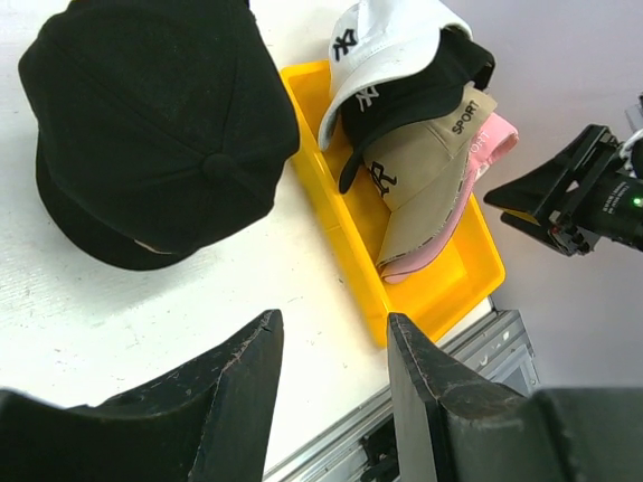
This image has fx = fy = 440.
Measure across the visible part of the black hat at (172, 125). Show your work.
Physical size ≈ 16.4 cm
Edges: (38, 147), (291, 106)
Size in the image = √((291 − 38)² + (147 − 106)²) = 256 px
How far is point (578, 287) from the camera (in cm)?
68.9
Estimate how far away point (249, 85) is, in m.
0.25
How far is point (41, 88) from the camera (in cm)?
24.7
